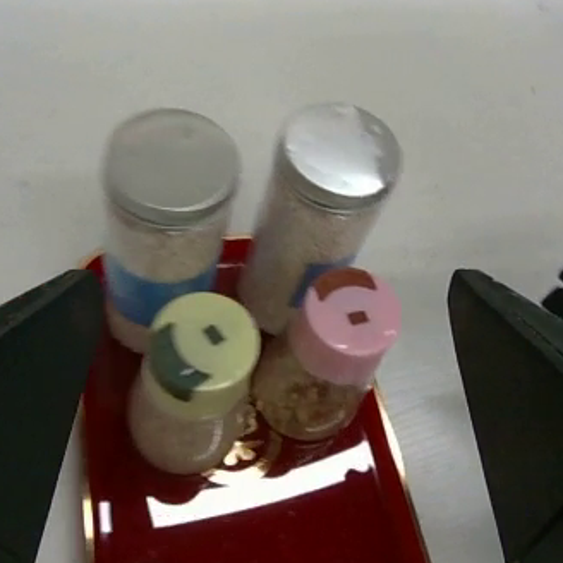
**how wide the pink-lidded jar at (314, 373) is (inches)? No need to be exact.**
I'd put it at 2 inches.

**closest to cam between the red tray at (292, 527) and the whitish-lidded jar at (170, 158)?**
The whitish-lidded jar, I think.

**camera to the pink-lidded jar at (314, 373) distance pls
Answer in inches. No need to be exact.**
It's about 13 inches away.

